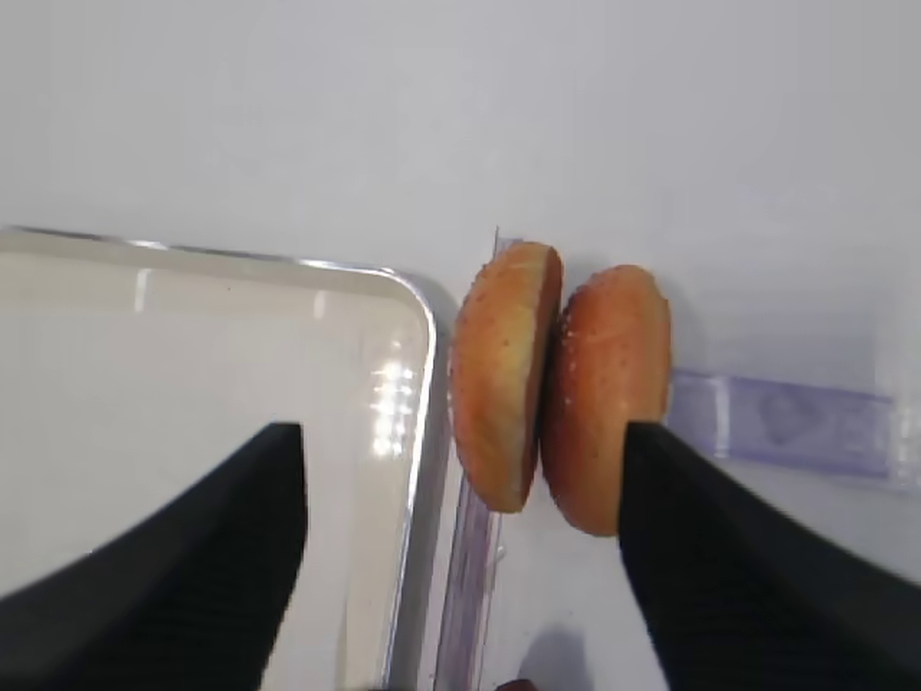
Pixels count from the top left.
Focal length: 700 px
How much approach distance remains between the fingertips and the tray at column 410, row 432? In mm, please. Roughly is fine. Format: JSON
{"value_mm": 166}
Is the seeded bun at column 608, row 398 on the left or right of the gripper as seen in the photo? Format: JSON
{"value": "right"}
Distance from the jaw tips to the seeded bun at column 608, row 398 along the approach axis? In mm, please. Roughly is fine. Format: JSON
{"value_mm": 81}
Sideways distance, fingertips to the paler bun at column 504, row 375? In mm, please. Roughly is fine. Format: JSON Positive means left.
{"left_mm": -12}
From the tips of the fingers, how far forward along the approach axis is the paler bun at column 504, row 375? In mm, please. Roughly is fine. Format: JSON
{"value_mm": 73}
Which way should I jog the tool to line it up with the tray at column 410, row 432, left or right? Format: JSON
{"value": "left"}
